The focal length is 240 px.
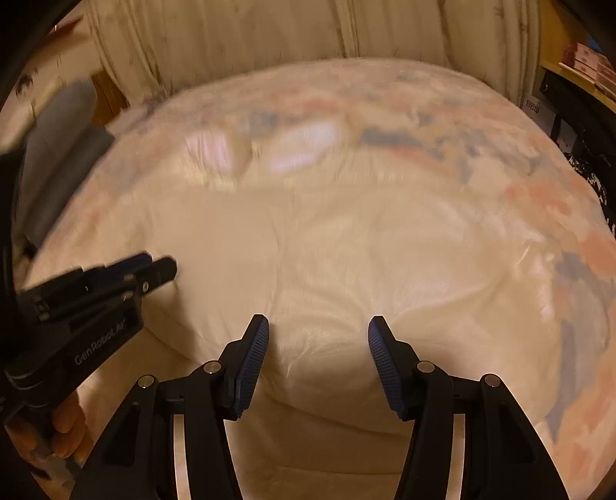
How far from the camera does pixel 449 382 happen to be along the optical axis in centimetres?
6.0

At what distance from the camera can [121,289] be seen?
0.347 feet

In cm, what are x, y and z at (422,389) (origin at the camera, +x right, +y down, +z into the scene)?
(3.5, 4.2, 6.2)

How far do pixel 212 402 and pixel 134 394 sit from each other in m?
0.031

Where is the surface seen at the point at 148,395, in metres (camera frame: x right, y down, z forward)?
(-0.055, 0.045, 0.054)

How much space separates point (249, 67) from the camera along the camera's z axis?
100.5 centimetres

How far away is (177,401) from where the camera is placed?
57mm

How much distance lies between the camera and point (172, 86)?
3.525ft

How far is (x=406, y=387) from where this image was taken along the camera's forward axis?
6.4cm

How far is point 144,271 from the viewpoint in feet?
0.436

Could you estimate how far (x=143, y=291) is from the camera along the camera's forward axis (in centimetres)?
13.0

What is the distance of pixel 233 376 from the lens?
0.073 m

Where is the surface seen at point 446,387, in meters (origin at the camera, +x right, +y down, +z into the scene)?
(0.042, 0.040, 0.058)
